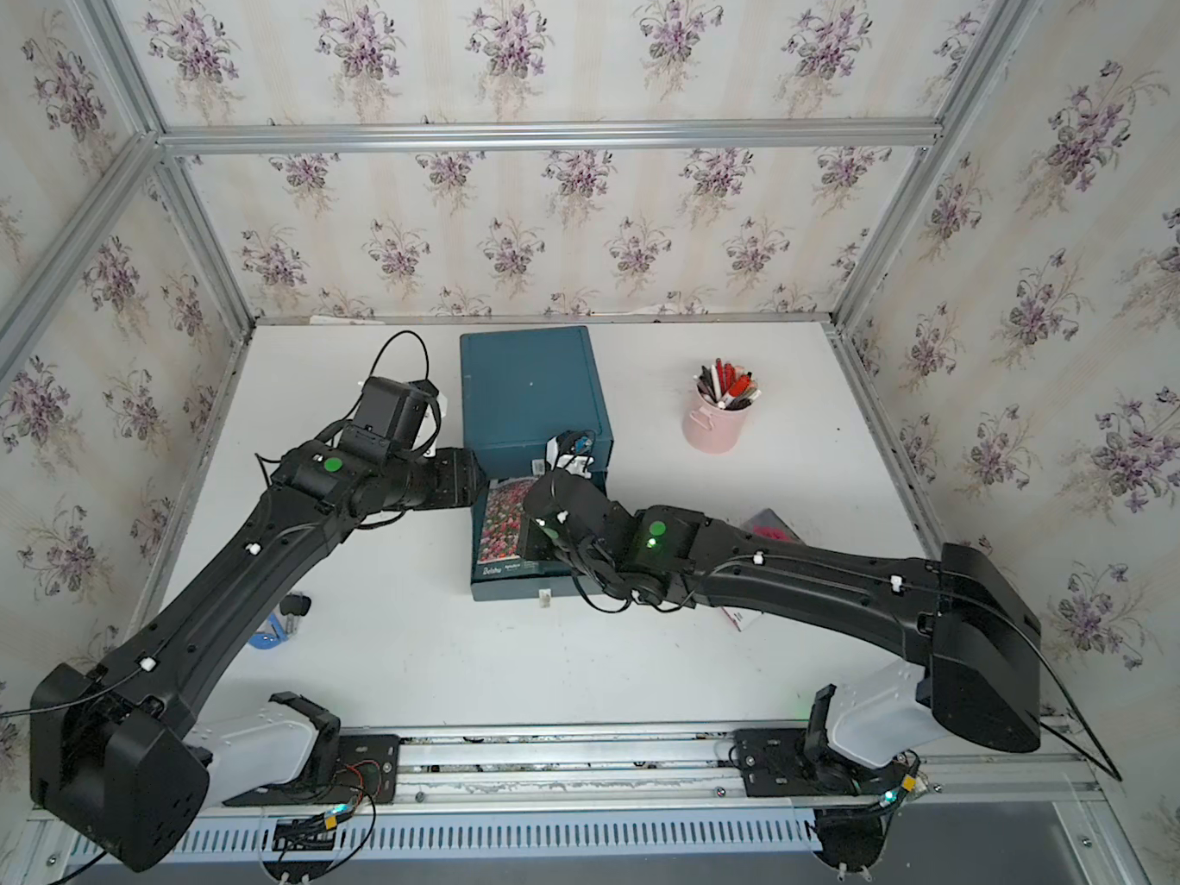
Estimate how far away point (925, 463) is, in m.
1.050
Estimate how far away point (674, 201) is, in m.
1.086
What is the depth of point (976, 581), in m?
0.437
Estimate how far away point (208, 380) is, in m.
1.145
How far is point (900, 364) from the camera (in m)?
1.114
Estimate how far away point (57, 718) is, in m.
0.385
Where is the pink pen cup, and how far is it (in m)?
(712, 429), 0.973 m
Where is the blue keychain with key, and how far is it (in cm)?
(293, 607), 84.3 cm
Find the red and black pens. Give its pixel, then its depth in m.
(718, 383), 1.001 m
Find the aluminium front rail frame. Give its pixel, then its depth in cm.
(572, 793), 73.6 cm
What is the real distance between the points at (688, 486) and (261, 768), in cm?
72.5
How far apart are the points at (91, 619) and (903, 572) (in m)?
0.946
